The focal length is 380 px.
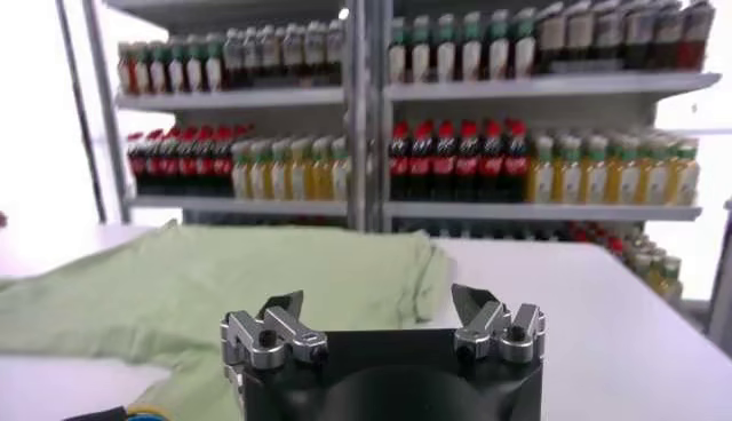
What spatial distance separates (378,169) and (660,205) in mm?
787

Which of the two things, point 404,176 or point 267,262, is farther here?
point 404,176

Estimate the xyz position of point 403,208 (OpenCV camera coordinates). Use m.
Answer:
(0.102, -0.019, 1.182)

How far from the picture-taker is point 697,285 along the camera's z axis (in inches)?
41.76

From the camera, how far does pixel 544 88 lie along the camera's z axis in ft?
3.381

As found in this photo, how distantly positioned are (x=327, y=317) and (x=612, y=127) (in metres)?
1.215

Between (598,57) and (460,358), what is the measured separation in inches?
45.99

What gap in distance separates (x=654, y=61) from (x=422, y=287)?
100.7cm

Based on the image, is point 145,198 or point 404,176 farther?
point 145,198

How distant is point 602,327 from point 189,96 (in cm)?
135.9

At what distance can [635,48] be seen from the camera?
1.008m

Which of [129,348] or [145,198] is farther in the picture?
[145,198]

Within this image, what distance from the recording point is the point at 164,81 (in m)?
1.332

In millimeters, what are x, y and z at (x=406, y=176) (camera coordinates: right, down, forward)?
(113, -118, 1180)

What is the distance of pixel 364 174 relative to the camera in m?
1.107

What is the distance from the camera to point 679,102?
4.144 ft

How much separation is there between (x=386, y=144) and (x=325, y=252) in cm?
61.4

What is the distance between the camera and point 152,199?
4.532 feet

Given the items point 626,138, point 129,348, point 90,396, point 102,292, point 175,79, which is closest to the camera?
point 90,396

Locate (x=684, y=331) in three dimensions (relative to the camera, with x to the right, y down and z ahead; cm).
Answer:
(31.5, 11.6, 37.6)

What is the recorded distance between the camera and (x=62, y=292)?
1.577ft

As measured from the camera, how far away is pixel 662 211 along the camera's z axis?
3.339 ft

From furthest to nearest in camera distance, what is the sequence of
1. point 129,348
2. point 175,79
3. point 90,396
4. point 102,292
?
1. point 175,79
2. point 102,292
3. point 129,348
4. point 90,396
